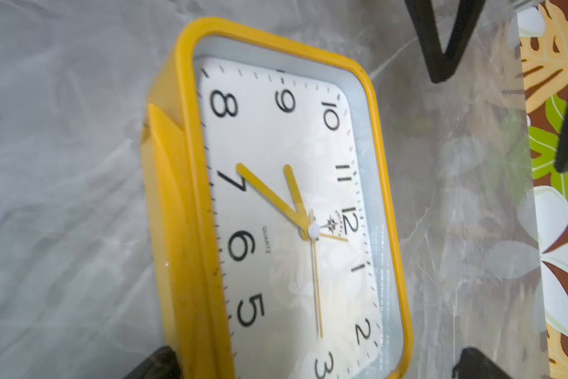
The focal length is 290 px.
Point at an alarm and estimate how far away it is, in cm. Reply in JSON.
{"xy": [274, 234], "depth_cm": 11.2}
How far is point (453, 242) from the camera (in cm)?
27.4
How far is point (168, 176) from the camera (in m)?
0.09
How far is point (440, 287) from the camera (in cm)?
24.8
